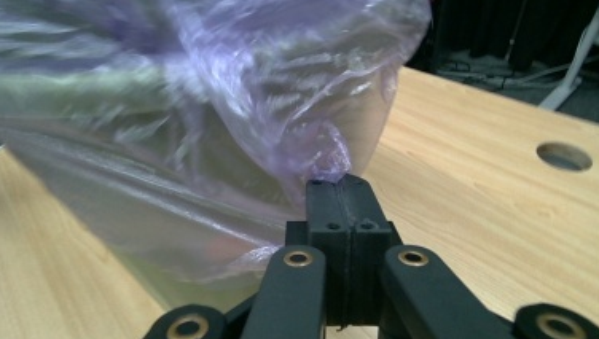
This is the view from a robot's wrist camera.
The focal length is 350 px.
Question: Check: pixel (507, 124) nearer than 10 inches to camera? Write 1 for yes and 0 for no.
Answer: 0

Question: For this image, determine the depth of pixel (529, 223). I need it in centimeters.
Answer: around 29.0 centimeters

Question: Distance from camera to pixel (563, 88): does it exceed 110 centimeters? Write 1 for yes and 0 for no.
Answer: 1

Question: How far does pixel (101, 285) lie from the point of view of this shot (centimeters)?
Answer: around 27.3 centimeters

